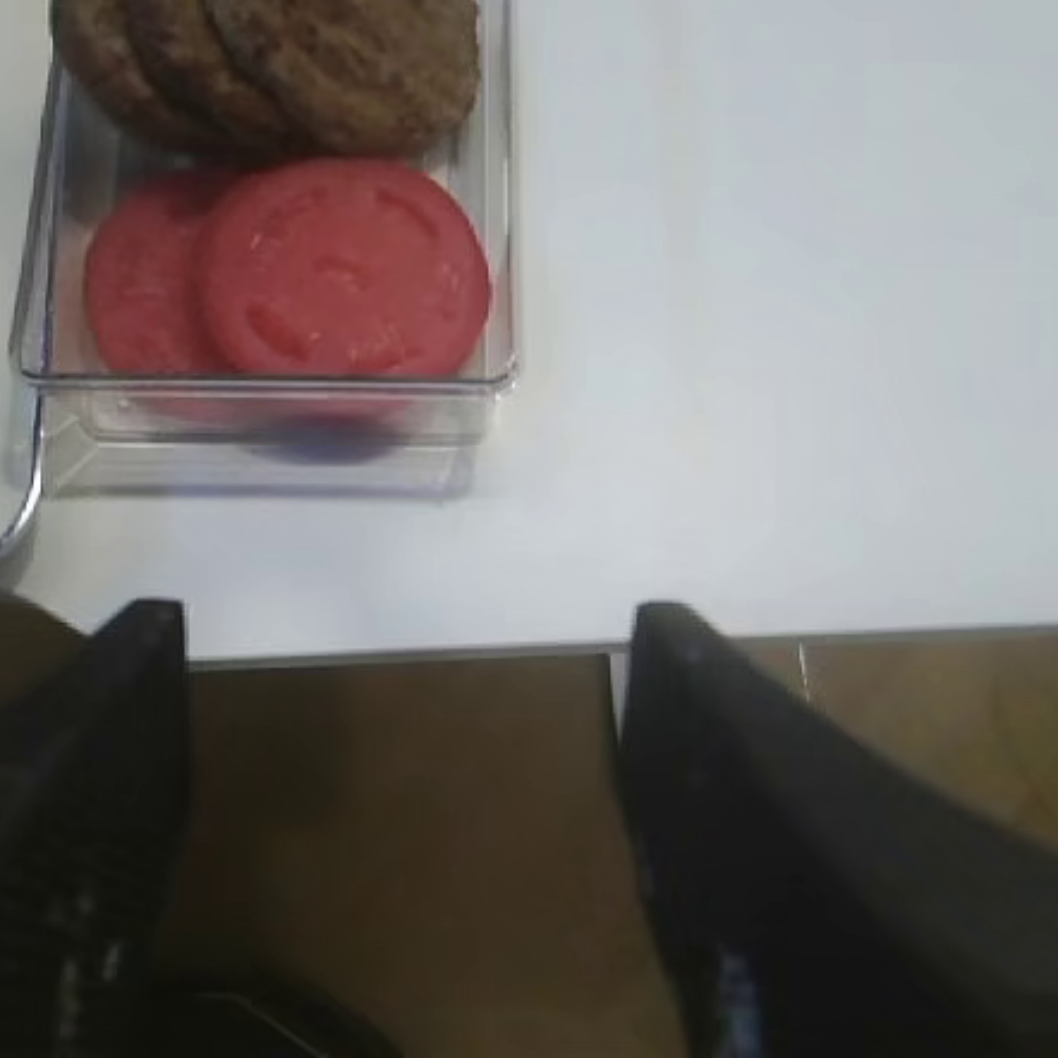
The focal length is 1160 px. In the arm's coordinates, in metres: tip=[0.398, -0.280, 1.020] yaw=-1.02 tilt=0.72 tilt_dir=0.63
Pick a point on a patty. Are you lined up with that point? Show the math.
Patty: at (333, 3)
Going straight down, the gripper lands at: (479, 834)
Offset right in the image ~ -0.033 m
Offset up in the image ~ 0.223 m
Image right, in the arm's axes = (cos(yaw), sin(yaw)) = (cos(-1.02), sin(-1.02)) = (0.523, -0.852)
Image up, in the arm's axes = (-sin(yaw), cos(yaw)) = (0.852, 0.523)
Move = offset right * image right + offset up * image up = -0.033 * (0.523, -0.852) + 0.223 * (0.852, 0.523) = (0.173, 0.145) m
New position = tip + move = (0.398, -0.280) + (0.173, 0.145) = (0.571, -0.135) m
Distance to move = sqrt(0.173**2 + 0.145**2) = 0.226 m
Lined up (within 0.02 m)? 0.226 >= 0.02, so no
